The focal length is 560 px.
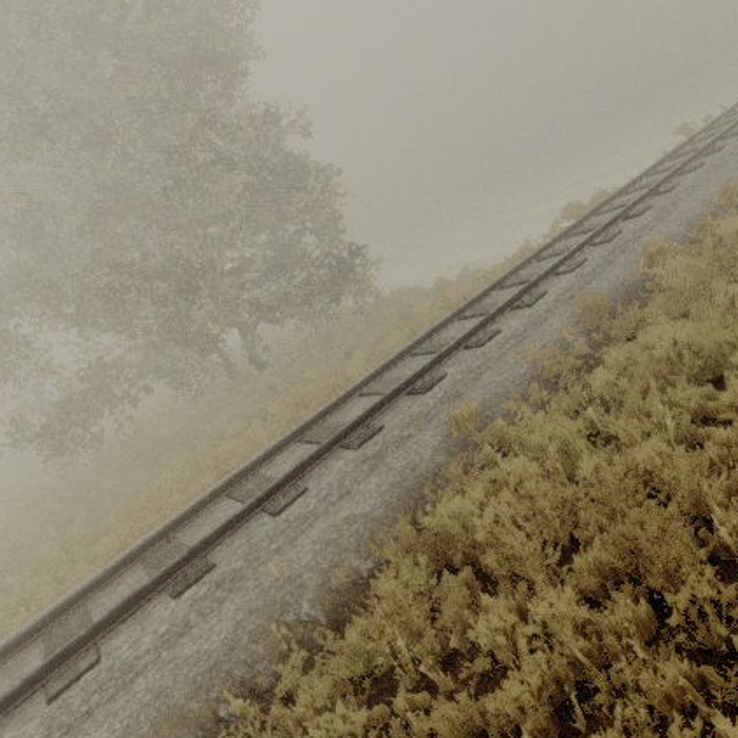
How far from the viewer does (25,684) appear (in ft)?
20.6

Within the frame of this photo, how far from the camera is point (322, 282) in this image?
62.8 feet

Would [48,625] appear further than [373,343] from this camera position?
No

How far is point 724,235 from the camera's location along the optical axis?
8560 millimetres

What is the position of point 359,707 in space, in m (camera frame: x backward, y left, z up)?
(-4.56, 0.05, -2.73)

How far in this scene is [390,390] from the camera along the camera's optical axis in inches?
342

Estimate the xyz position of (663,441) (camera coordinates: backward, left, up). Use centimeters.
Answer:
(-506, -282, -69)

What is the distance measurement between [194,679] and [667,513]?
4381 millimetres

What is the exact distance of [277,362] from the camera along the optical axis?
66.3ft

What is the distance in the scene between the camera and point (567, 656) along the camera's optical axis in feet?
12.1

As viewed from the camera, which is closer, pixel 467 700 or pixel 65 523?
pixel 467 700

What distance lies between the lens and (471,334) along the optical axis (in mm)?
9558

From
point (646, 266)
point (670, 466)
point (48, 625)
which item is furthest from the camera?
point (646, 266)

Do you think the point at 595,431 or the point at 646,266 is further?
the point at 646,266

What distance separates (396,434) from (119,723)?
13.9 ft

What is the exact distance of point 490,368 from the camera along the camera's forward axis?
8.40 meters

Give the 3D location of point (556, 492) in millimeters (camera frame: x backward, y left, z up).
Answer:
(-5178, -1814, -1177)

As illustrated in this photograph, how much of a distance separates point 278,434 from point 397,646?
26.7ft

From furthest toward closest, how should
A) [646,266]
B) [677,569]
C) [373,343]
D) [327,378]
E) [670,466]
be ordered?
[373,343], [327,378], [646,266], [670,466], [677,569]

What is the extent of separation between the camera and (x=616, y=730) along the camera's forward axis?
3.12 meters

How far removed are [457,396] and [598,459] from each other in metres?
3.11

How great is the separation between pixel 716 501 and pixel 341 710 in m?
3.20

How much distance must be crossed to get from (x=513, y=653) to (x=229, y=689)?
103 inches
